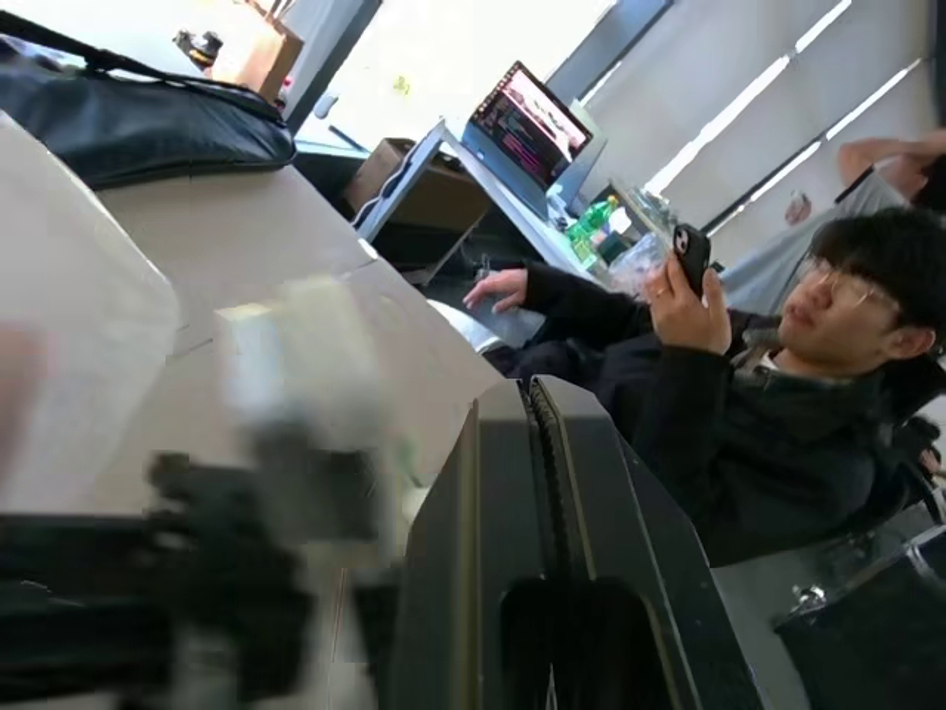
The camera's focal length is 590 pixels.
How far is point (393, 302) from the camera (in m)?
0.634
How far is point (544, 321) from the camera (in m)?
1.001
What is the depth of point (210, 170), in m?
0.536
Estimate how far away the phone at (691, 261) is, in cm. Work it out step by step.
True size ≈ 7.4 cm
Opposite edges: (691, 227), (691, 290)
Apparent size = 290 − 227 = 63 px
Distance = focal length × true size / apparent size = 590 × 7.4 / 63 = 69.3 cm
